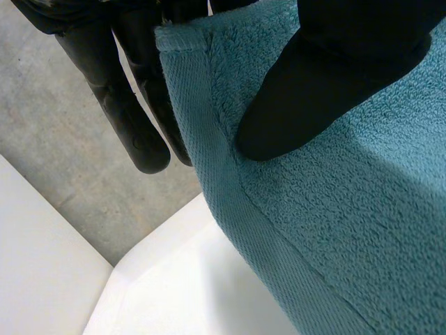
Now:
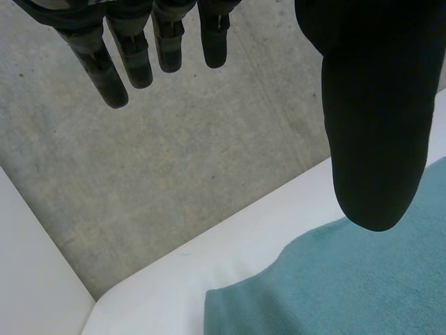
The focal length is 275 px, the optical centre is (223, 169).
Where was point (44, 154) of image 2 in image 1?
[12, 91]
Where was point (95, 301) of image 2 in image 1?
[112, 266]
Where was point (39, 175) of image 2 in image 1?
[12, 120]
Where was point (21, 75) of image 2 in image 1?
out of view
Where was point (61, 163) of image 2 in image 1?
[37, 101]
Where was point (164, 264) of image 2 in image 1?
[188, 210]
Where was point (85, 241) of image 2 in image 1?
[87, 196]
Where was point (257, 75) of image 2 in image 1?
out of view
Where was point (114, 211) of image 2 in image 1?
[116, 154]
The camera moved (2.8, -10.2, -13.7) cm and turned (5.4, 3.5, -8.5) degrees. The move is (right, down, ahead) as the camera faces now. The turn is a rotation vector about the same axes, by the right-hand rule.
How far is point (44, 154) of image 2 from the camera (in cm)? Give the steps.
Match in image 1: (12, 91)
Lens distortion: small
Without the rotation = (12, 91) rotated by (-5.4, -3.5, 8.5) degrees = (3, 83)
Shift in y = 83 - 154 = -71 px
Pixels from centre = 83 - 169 = -86 px
Depth = (focal length * move down - pixels from centre * move ahead) / shift = (275 * (-10.2) - (-86) * (-13.7)) / (-71) = (-2805 - 1178.2) / (-71) = -3983.2 / (-71) = 56.1 cm
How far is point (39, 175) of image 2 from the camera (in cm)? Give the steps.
Match in image 1: (12, 120)
Lens distortion: small
Without the rotation = (12, 120) rotated by (-5.4, -3.5, 8.5) degrees = (-4, 112)
Shift in y = 112 - 175 = -63 px
Pixels from centre = 112 - 169 = -57 px
Depth = (focal length * move down - pixels from centre * move ahead) / shift = (275 * (-10.2) - (-57) * (-13.7)) / (-63) = (-2805 - 780.9) / (-63) = -3585.9 / (-63) = 56.9 cm
